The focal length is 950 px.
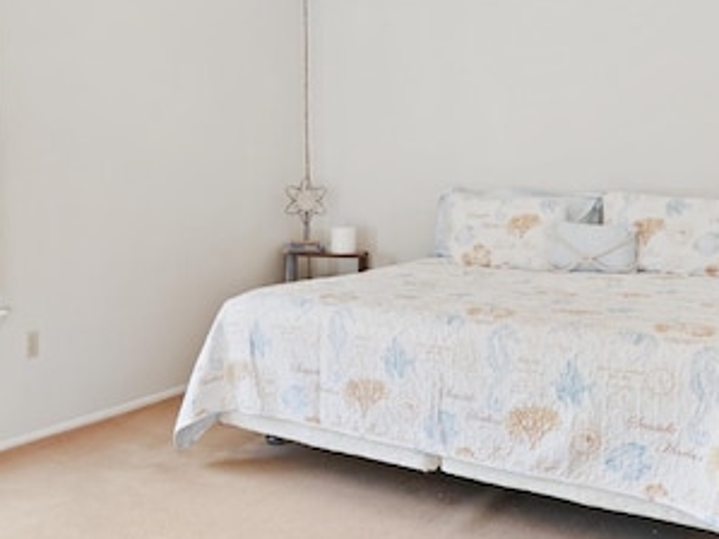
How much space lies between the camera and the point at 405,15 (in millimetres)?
5069

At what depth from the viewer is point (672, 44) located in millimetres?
4502

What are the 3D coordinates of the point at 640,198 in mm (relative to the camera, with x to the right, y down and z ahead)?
(1249, -328, 4423)

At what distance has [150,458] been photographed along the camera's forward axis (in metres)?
3.53

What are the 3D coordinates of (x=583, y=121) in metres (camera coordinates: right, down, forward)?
(1.08, -0.73, 4.73)

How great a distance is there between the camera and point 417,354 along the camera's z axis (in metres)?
3.11

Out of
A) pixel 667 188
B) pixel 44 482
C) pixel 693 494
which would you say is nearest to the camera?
pixel 693 494

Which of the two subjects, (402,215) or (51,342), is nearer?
(51,342)

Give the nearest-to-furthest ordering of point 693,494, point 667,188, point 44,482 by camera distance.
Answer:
point 693,494 < point 44,482 < point 667,188

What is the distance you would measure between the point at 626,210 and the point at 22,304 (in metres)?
2.66

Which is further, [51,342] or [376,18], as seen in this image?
[376,18]

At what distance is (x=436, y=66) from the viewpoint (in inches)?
198

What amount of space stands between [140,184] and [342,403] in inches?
60.2

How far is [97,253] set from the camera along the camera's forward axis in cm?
393

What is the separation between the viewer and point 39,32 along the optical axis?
355 centimetres

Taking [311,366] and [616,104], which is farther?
[616,104]

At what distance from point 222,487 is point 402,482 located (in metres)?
0.63

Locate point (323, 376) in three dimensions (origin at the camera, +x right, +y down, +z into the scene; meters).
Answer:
(-0.13, 0.36, 3.28)

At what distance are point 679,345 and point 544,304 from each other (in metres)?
0.64

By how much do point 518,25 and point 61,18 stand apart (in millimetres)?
2322

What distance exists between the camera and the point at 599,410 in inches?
112

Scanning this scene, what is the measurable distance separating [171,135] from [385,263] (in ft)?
4.99

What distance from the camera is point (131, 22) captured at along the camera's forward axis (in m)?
4.00
